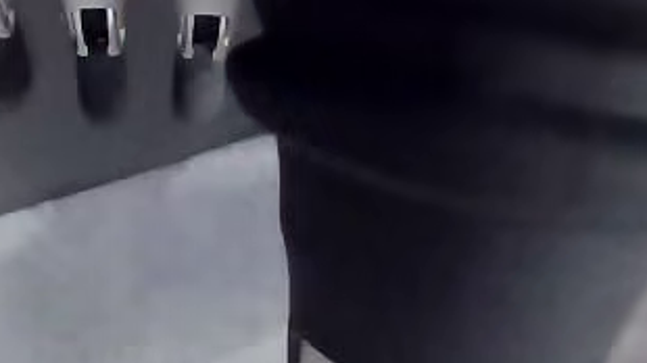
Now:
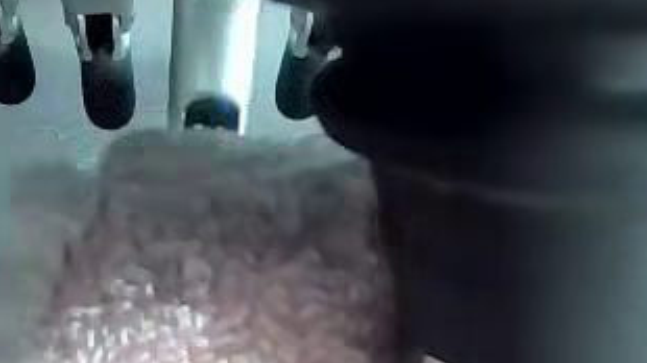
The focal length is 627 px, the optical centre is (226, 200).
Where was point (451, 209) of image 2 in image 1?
on the gripper
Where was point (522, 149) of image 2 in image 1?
on the gripper
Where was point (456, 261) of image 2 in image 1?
on the gripper
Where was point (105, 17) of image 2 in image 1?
on the gripper
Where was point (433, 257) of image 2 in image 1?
on the gripper
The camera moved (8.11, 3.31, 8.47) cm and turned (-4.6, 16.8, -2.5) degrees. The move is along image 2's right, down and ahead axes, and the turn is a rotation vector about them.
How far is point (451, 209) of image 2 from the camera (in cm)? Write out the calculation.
Match in image 1: it moves with the camera, so can't triangulate
Estimated depth ≈ 6.5 cm
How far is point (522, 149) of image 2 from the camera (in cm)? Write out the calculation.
Match in image 1: it moves with the camera, so can't triangulate
Estimated depth ≈ 5.5 cm
